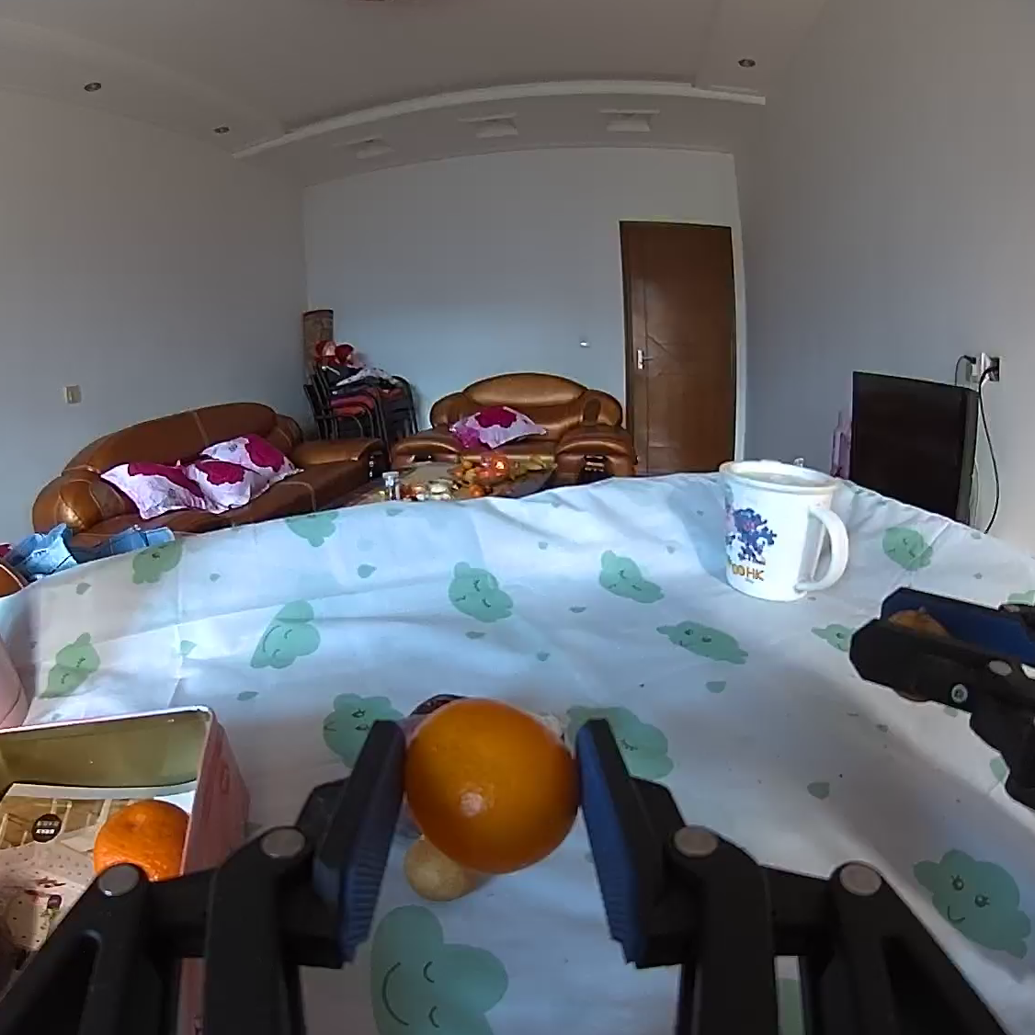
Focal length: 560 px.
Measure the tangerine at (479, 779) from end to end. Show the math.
True span ≈ 3.8 cm
Edge pixels: (413, 735), (565, 836)
Span in pixels = √((565 − 413)² + (836 − 735)²) = 182 px
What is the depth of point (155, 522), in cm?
188.6
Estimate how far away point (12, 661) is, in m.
0.319
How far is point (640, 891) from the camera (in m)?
0.070
